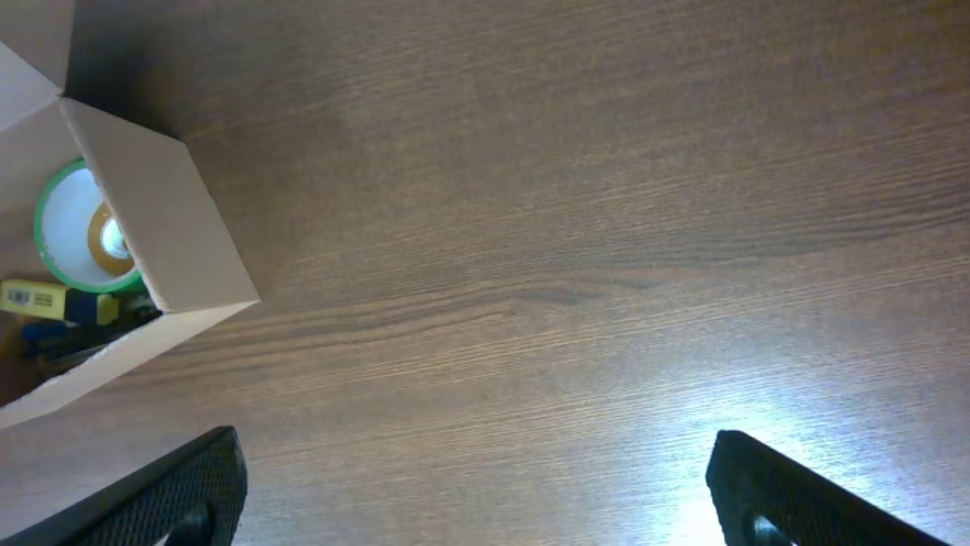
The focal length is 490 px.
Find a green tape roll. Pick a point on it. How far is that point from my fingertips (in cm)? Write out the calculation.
Where the fingertips would meet: at (479, 451), depth ≈ 9.5 cm
Green tape roll: at (71, 197), depth ≈ 33.9 cm
Forward = object depth - fingertip depth = 33.9 - 9.5 = 24.4 cm
Right of the fingertips ≈ -28.4 cm
Down from the fingertips ≈ -8.6 cm
Straight-line distance = √(forward² + right² + down²) = √(24.4² + (-28.4)² + (-8.6)²) = 38.4 cm
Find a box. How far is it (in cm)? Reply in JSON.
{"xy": [55, 131], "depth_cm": 29.9}
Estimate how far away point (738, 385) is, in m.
0.340
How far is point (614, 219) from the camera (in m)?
0.347
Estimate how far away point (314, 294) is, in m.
0.365
